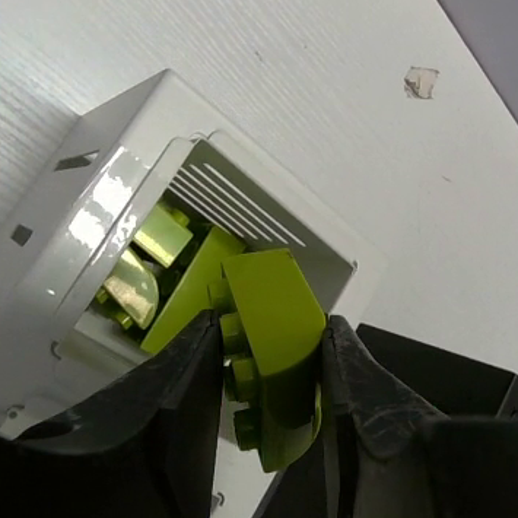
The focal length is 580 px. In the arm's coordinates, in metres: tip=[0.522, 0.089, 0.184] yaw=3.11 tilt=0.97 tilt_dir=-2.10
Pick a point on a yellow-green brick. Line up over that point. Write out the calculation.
Yellow-green brick: pixel (276, 345)
Going straight down, the gripper lands at: (273, 326)
Error right in the image ≈ -0.008 m
Error up in the image ≈ -0.002 m
Image right, in the arm's axes = (cos(yaw), sin(yaw)) = (cos(3.11), sin(3.11)) = (-1.000, 0.032)
Image up, in the arm's axes = (-sin(yaw), cos(yaw)) = (-0.032, -1.000)
Move = error right × image right + error up × image up = -0.008 × (-1.000, 0.032) + (-0.002) × (-0.032, -1.000) = (0.008, 0.002) m
Goal = tip + move = (0.522, 0.089) + (0.008, 0.002) = (0.530, 0.091) m
Length of the move = √(0.008² + 0.002²) = 0.008 m
Lined up already (within 0.02 m)? 0.008 < 0.02, so yes
